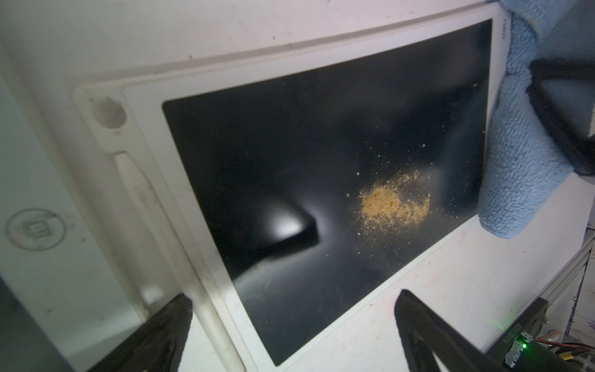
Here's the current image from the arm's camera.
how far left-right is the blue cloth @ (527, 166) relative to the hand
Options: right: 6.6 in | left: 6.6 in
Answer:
right: 6.6 in
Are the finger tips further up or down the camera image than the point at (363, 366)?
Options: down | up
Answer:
up
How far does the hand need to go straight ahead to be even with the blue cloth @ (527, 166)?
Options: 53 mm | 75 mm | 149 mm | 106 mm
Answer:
75 mm
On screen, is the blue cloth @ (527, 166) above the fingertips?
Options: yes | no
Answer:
yes
